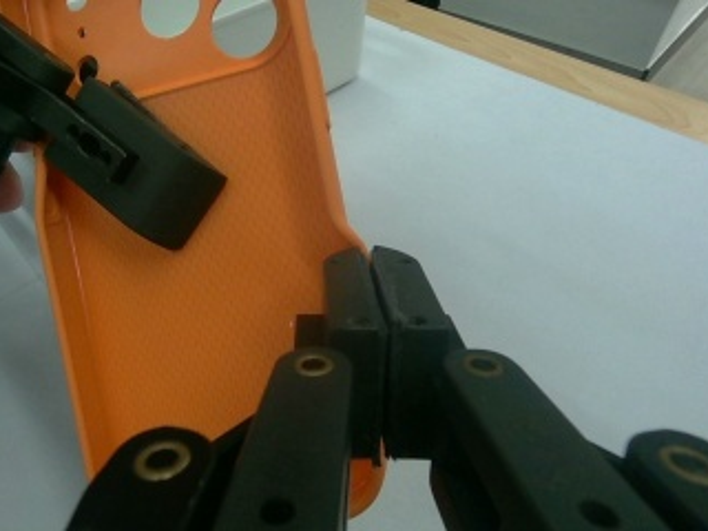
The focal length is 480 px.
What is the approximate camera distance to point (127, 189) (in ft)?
0.407

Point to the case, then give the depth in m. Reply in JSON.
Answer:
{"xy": [189, 332], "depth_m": 0.137}

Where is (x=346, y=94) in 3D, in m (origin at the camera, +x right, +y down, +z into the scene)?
(-0.007, -0.142, 0.399)

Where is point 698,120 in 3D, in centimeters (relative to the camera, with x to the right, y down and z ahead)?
(28.3, -12.0, 41.3)

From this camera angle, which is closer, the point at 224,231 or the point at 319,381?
the point at 319,381

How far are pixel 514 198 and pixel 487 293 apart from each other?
8.3 centimetres

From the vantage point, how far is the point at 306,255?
127 mm

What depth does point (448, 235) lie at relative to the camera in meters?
0.297

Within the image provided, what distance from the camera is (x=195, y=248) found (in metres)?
0.134

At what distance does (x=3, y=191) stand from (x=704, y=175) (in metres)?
0.396

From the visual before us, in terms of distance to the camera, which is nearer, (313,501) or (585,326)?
(313,501)

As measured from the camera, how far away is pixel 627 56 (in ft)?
5.327

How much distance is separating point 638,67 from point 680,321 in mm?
1704

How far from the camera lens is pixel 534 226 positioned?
0.303 metres

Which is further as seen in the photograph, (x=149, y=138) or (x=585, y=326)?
(x=585, y=326)

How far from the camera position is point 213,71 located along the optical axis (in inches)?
5.05

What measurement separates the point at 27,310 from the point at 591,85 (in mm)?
482

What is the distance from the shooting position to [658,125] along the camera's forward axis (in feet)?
1.340
